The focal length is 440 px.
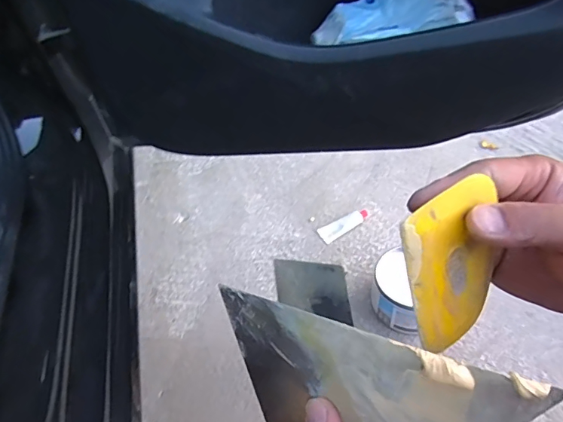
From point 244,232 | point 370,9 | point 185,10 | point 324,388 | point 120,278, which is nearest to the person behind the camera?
point 324,388

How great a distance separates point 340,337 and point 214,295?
2.396 ft

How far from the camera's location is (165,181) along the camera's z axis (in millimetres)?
1204

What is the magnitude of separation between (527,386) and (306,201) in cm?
91.0

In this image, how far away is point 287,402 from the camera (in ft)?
0.901

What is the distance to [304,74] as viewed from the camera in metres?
0.443

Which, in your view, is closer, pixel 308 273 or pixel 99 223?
pixel 308 273

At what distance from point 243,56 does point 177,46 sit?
6.9 centimetres

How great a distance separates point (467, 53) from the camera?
41.6cm

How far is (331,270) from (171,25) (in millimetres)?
281

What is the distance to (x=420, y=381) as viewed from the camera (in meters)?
0.236

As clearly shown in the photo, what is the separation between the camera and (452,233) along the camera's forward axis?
9.15 inches

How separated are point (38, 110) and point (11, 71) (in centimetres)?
6.1

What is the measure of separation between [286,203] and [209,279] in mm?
286

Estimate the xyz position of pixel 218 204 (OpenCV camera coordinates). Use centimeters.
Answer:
(-16.4, -1.6, 113.2)

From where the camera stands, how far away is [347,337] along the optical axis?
0.783 ft

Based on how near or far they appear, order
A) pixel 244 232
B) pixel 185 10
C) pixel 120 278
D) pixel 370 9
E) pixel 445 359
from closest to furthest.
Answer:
pixel 445 359, pixel 185 10, pixel 370 9, pixel 120 278, pixel 244 232

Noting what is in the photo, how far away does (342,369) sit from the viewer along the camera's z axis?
24.9 cm

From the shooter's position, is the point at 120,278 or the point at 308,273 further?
the point at 120,278

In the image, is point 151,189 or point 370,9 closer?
point 370,9

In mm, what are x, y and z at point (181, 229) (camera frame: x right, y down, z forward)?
(-248, 46, 1083)

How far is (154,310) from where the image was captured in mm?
946

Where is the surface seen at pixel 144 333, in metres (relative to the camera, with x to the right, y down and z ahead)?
(-0.286, 0.255, 0.910)
